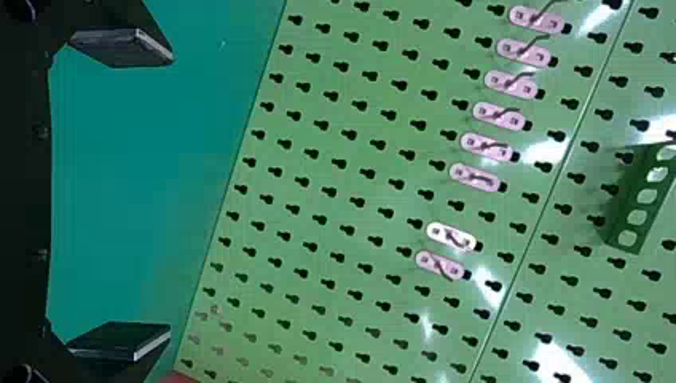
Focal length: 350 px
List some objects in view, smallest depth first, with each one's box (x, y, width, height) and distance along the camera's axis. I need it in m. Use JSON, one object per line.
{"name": "green tool holder", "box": [606, 140, 70, 114], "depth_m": 0.571}
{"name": "green pegboard", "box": [477, 0, 199, 383], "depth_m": 0.644}
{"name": "green pegboard", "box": [177, 0, 453, 383], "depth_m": 0.702}

